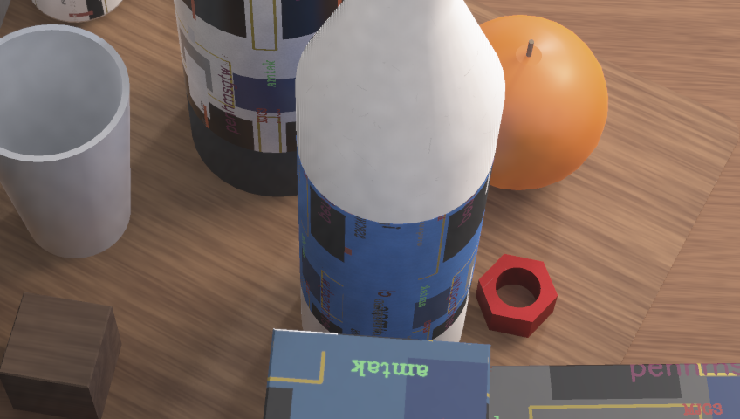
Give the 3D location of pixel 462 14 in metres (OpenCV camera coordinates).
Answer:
(0.031, -0.065, 0.511)

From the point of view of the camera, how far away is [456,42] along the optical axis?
51.0cm

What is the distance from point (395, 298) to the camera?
0.61 meters

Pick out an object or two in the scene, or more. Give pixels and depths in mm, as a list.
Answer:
- cup (60, 115): 707 mm

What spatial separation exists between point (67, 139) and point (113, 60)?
7.9 centimetres

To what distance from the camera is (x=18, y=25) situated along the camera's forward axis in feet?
2.59

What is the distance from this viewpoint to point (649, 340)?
70.9 cm

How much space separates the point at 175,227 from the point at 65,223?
0.210 ft

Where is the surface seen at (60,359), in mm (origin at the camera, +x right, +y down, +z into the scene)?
(-132, 64, 651)

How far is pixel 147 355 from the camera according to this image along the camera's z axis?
2.284 feet

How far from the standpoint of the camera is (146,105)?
0.77 metres

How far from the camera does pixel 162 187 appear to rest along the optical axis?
742 mm

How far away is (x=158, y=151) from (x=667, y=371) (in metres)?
0.28

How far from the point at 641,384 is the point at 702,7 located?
26.7 centimetres

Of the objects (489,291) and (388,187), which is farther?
(489,291)

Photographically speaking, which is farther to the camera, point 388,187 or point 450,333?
point 450,333

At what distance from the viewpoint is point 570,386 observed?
621 millimetres

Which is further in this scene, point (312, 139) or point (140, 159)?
point (140, 159)
